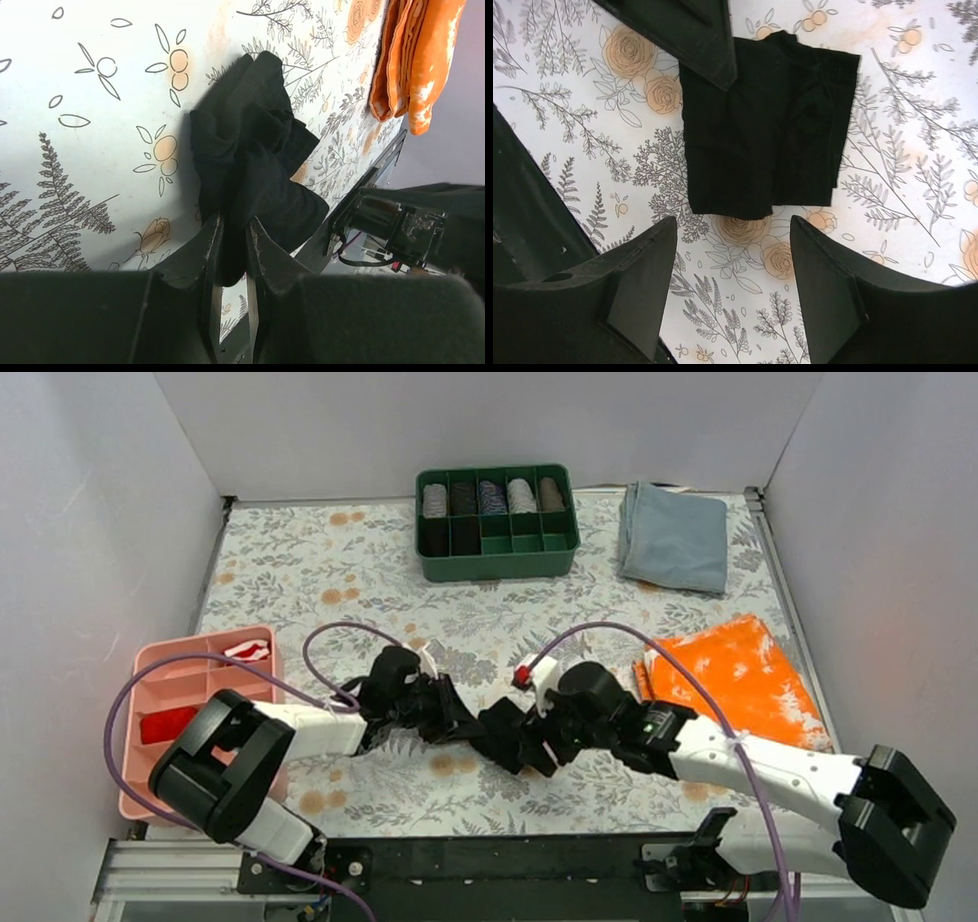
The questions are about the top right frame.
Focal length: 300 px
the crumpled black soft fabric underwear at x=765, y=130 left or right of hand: Right
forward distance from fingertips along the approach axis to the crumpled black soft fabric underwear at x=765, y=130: 5.6 centimetres
